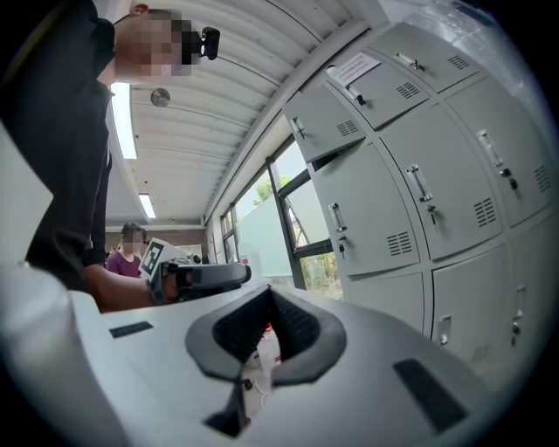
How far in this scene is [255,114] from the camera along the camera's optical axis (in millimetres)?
1582

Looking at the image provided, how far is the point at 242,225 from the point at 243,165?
1.391 metres

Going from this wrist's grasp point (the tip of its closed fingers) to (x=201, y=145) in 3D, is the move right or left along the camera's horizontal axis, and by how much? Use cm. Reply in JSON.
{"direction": "left", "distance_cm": 121.7}

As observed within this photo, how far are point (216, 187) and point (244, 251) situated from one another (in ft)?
7.372

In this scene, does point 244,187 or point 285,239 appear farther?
point 244,187

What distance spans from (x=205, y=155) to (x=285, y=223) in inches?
72.70

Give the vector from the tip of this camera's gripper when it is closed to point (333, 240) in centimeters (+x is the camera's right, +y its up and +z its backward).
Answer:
(24.2, -2.4, -41.3)

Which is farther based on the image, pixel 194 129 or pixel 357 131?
pixel 194 129

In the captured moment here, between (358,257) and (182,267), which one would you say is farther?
(358,257)

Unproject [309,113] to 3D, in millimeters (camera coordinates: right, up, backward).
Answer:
(157, 517, -513)

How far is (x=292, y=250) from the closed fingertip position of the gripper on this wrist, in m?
1.645

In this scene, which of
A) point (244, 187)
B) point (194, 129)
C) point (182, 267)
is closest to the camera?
point (182, 267)

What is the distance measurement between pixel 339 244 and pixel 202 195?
11.901ft

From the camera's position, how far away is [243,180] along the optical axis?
8.523 ft

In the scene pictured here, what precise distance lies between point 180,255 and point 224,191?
303.3 cm

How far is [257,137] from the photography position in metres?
1.785

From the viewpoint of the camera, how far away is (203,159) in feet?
6.929

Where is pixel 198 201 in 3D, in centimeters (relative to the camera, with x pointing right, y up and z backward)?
(-221.4, 59.0, -342.4)

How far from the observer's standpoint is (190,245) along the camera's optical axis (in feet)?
13.280

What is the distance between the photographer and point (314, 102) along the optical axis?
0.505 meters

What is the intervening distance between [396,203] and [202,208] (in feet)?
14.747

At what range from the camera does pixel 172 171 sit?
2087 millimetres

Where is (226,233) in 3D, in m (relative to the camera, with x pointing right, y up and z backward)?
(-1.490, -0.347, -3.796)

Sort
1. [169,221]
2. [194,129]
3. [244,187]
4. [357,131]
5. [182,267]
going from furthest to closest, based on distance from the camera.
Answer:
[169,221]
[244,187]
[194,129]
[357,131]
[182,267]

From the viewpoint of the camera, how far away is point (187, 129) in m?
1.451

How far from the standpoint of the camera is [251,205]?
8.970ft

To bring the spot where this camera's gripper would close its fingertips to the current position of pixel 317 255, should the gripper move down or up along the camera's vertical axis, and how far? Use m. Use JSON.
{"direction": "down", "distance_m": 0.355}
